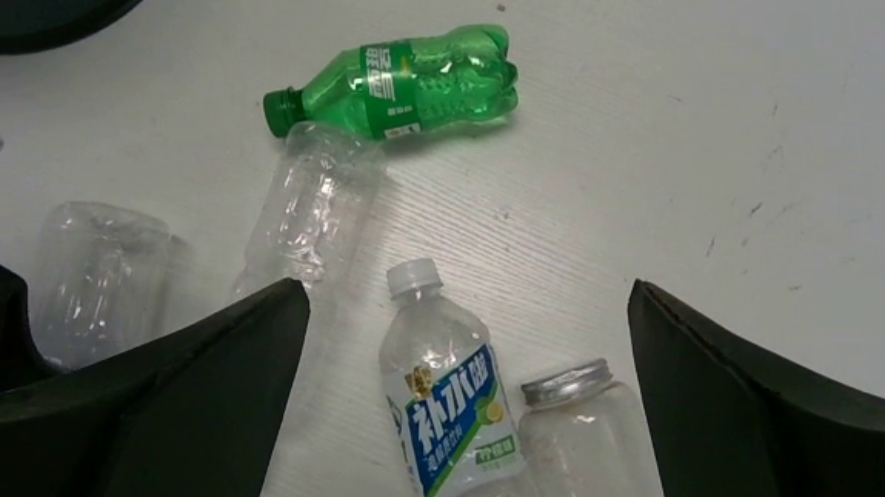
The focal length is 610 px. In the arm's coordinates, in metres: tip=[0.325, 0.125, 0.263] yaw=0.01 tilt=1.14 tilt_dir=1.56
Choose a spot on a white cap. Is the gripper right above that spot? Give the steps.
White cap: at (411, 274)
Spot straight below the gripper: (460, 344)
Offset right in the image ≈ -0.030 m
Offset up in the image ≈ 0.041 m
Image right, in the arm's axes = (cos(yaw), sin(yaw)) = (cos(0.01), sin(0.01)) = (1.000, 0.010)
Image up, in the arm's axes = (-sin(yaw), cos(yaw)) = (-0.010, 1.000)
Move = offset right × image right + offset up × image up = -0.030 × (1.000, 0.010) + 0.041 × (-0.010, 1.000) = (-0.030, 0.041) m
New position = tip + move = (0.325, 0.125) + (-0.030, 0.041) = (0.295, 0.166) m
Distance to move = √((-0.030)² + 0.041²) = 0.051 m
Lined up (within 0.02 m)? 0.051 ≥ 0.02, so no
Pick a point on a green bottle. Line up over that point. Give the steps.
Green bottle: at (380, 90)
Spot straight below the gripper: (460, 344)
Offset right in the image ≈ -0.052 m
Offset up in the image ≈ 0.151 m
Image right, in the arm's axes = (cos(yaw), sin(yaw)) = (cos(0.01), sin(0.01)) = (1.000, 0.010)
Image up, in the arm's axes = (-sin(yaw), cos(yaw)) = (-0.010, 1.000)
Move = offset right × image right + offset up × image up = -0.052 × (1.000, 0.010) + 0.151 × (-0.010, 1.000) = (-0.054, 0.150) m
New position = tip + move = (0.325, 0.125) + (-0.054, 0.150) = (0.271, 0.275) m
Distance to move = √((-0.054)² + 0.150²) = 0.159 m
Already lined up (within 0.02 m)? 0.159 ≥ 0.02, so no
